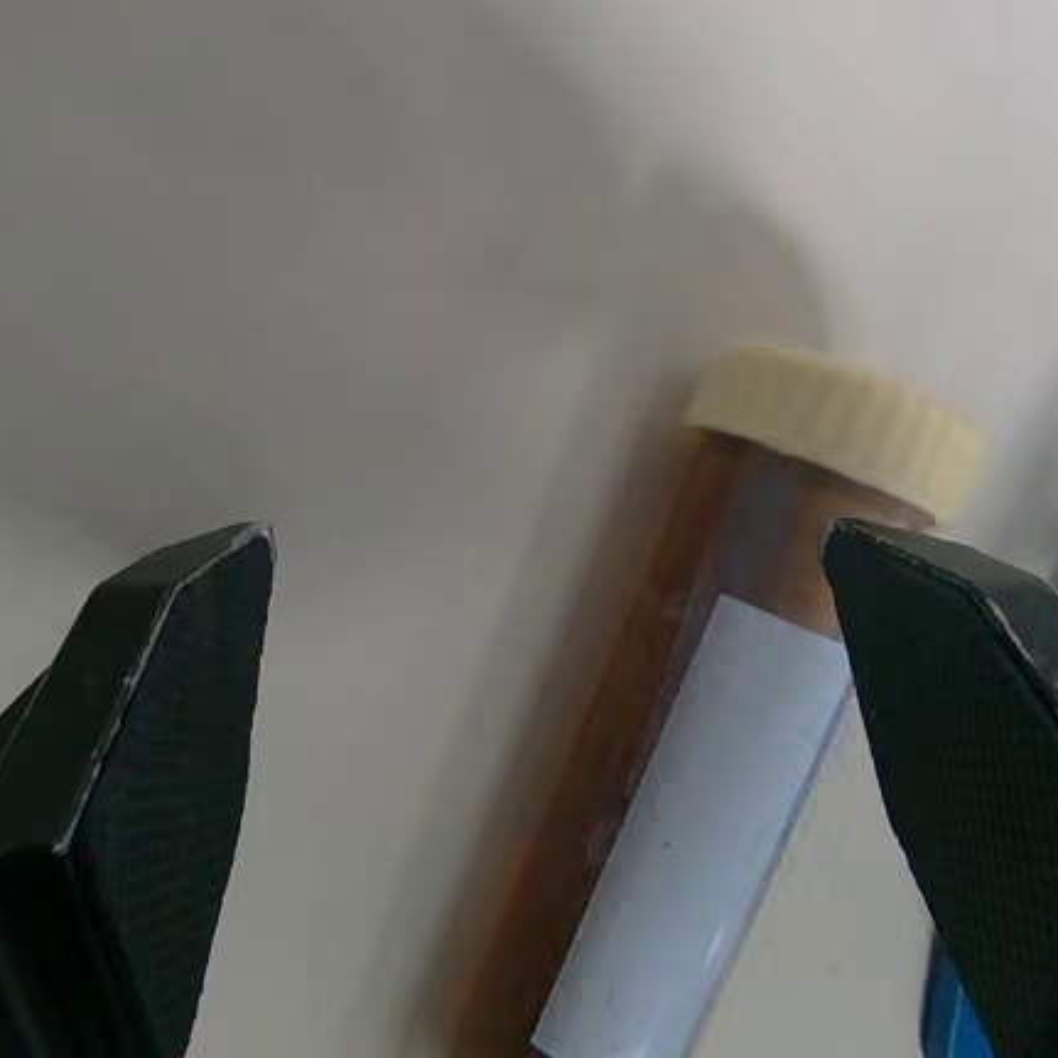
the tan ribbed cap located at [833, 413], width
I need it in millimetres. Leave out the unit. 13
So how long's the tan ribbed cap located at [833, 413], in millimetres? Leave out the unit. 37
